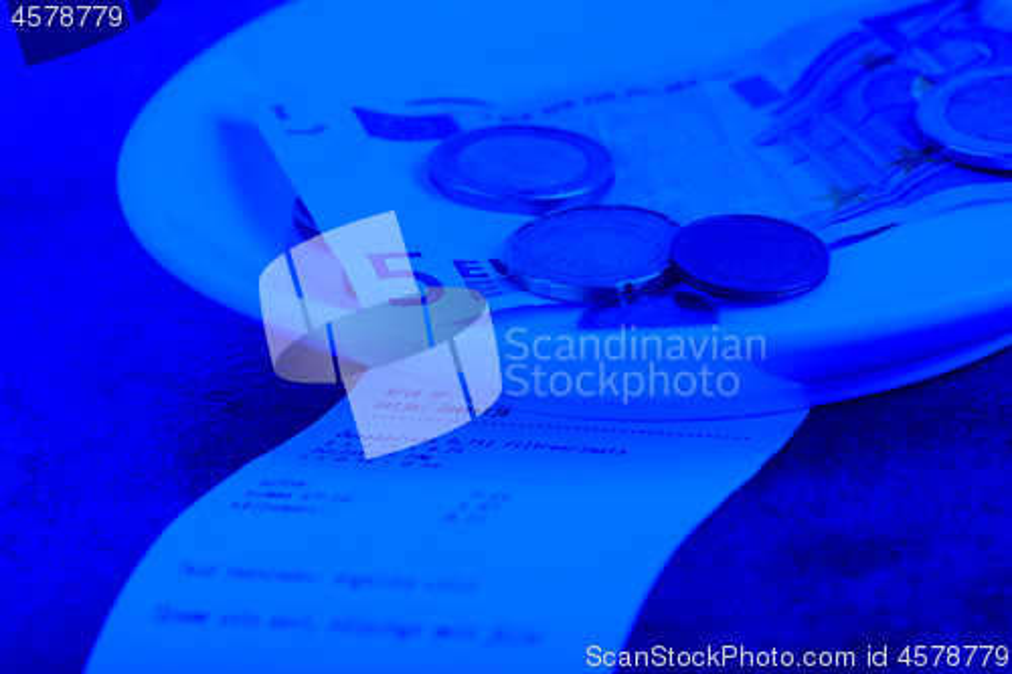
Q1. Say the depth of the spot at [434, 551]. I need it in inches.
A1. 5.0 inches.

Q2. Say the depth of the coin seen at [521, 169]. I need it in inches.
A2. 7.3 inches.

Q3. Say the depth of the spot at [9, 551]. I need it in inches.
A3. 5.2 inches.

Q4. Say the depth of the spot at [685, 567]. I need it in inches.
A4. 4.9 inches.

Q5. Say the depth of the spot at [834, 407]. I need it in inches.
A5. 5.6 inches.

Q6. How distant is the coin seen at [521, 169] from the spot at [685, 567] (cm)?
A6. 8.0 centimeters.

